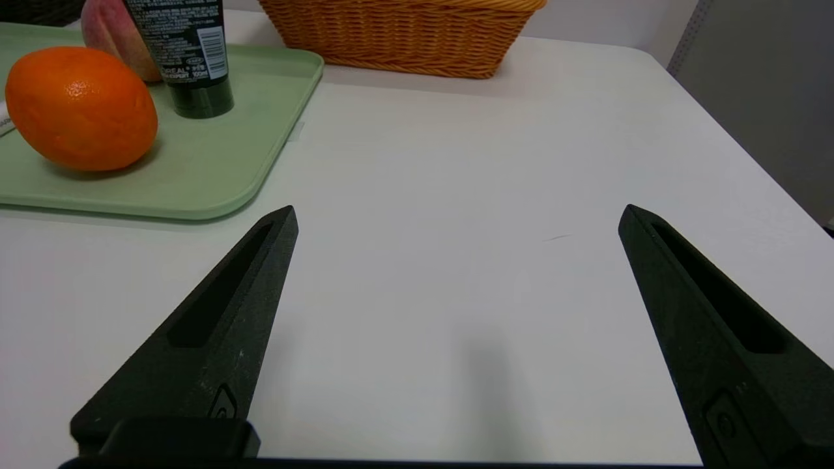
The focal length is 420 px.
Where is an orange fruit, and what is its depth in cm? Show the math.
Pixel: (82, 111)
Edge pixels: (81, 47), (81, 169)
Size in the image = 169 - 47 = 122 px
Physical size: about 7.3 cm
Depth = focal length * physical size / size in the image = 420 * 7.3 / 122 = 25.1 cm
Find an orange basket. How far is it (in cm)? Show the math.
Pixel: (447, 38)
Edge pixels: (283, 39), (515, 39)
Size in the image = 515 - 283 = 232 px
Physical size: about 23.4 cm
Depth = focal length * physical size / size in the image = 420 * 23.4 / 232 = 42.4 cm
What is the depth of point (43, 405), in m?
0.17
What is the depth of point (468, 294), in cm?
23.2
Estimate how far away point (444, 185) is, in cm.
30.3
